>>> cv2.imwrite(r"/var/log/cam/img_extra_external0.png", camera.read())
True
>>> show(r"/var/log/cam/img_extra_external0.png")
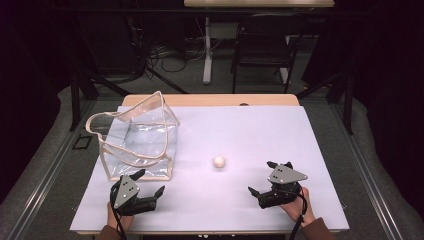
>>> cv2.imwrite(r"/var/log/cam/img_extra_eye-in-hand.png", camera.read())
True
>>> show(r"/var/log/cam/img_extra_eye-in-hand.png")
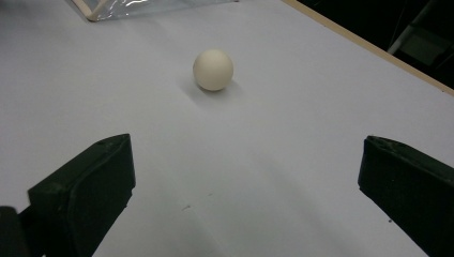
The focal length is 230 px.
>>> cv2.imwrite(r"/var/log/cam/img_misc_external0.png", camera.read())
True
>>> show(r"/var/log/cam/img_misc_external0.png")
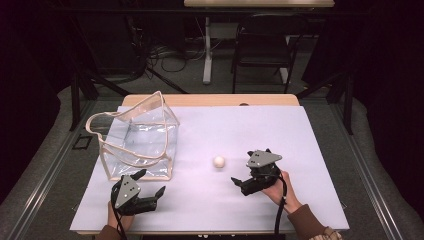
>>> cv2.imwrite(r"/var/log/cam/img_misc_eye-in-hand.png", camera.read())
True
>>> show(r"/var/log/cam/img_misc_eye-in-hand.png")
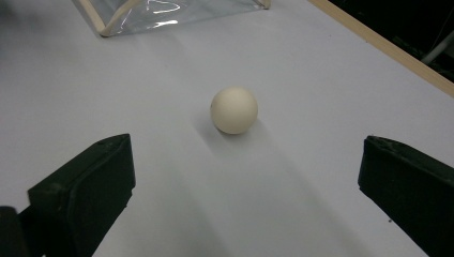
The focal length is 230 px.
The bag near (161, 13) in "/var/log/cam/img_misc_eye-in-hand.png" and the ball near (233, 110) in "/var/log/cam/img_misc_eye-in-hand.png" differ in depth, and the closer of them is the ball.
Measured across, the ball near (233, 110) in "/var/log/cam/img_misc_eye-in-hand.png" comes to 38 mm.
